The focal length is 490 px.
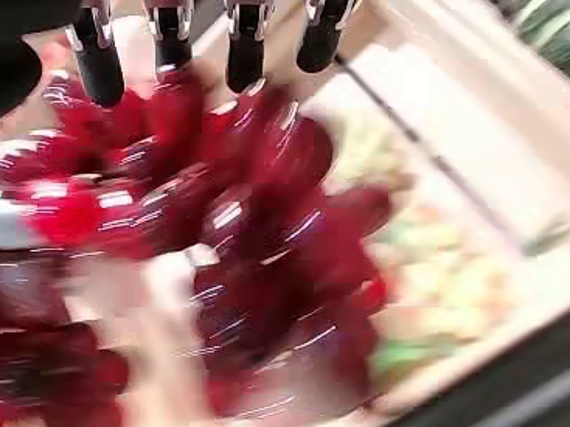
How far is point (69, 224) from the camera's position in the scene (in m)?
0.155

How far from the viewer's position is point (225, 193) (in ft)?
0.523

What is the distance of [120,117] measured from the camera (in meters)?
0.167

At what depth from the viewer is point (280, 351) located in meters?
0.159

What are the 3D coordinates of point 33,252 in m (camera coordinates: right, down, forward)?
(-0.085, 0.013, 0.158)

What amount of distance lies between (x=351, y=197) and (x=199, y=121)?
0.184ft

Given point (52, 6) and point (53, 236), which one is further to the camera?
point (53, 236)

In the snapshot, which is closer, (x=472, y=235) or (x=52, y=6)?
(x=52, y=6)

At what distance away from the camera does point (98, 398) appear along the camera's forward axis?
0.185 meters

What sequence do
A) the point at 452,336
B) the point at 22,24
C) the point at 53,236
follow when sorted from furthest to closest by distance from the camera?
the point at 452,336, the point at 53,236, the point at 22,24

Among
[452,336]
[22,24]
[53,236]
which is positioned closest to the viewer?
[22,24]

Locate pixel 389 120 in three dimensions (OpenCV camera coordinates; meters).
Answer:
(0.107, -0.098, 0.543)

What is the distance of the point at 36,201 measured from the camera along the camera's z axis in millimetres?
154

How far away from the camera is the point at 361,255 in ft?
0.521

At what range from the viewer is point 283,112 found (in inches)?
6.30

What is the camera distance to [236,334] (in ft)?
0.522

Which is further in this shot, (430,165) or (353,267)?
(430,165)

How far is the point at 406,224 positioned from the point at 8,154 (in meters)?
0.398

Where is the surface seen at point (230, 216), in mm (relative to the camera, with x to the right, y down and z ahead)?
(-18, 1, 158)

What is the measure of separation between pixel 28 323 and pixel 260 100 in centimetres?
11.4

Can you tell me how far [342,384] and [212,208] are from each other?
67 mm

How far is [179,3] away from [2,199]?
8.6 cm

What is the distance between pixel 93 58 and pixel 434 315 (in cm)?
39.4
